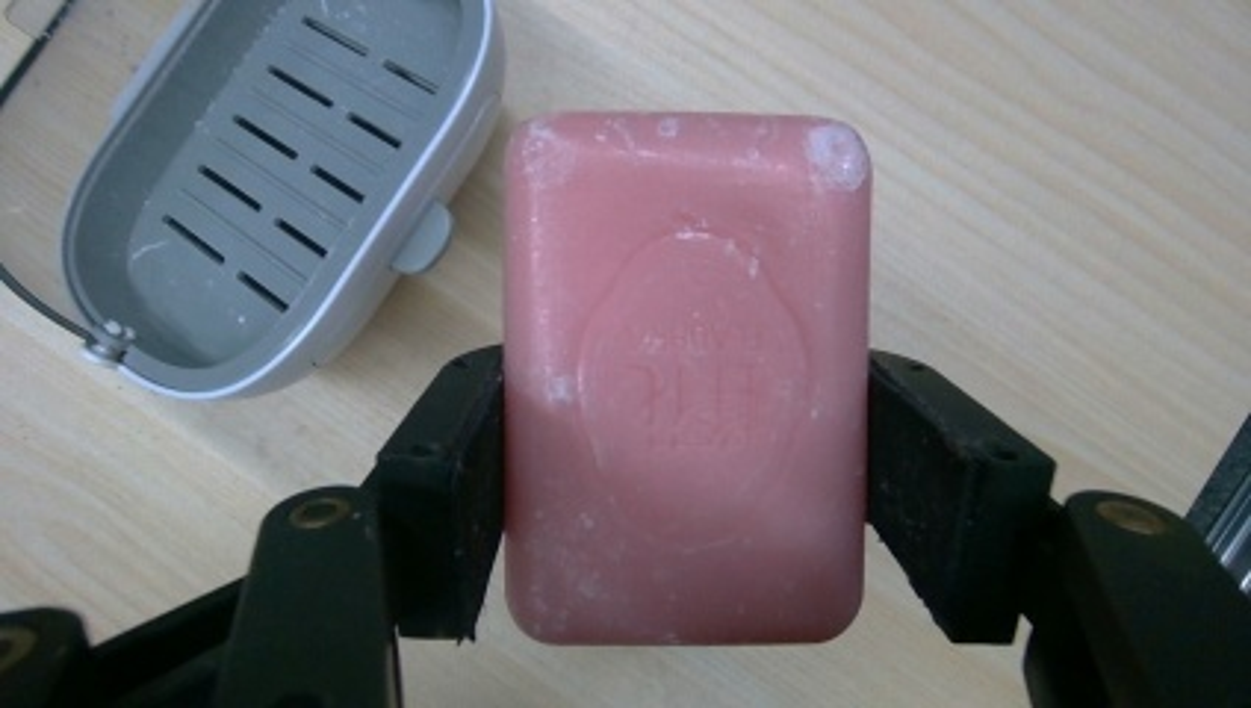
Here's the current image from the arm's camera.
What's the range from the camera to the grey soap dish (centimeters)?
17.6cm.
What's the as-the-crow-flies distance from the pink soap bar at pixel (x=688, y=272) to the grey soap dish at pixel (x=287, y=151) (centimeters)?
14.6cm.
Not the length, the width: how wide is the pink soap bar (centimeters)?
4.8cm.
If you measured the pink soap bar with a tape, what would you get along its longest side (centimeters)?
6.8cm.
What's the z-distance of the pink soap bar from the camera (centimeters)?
8.2cm.
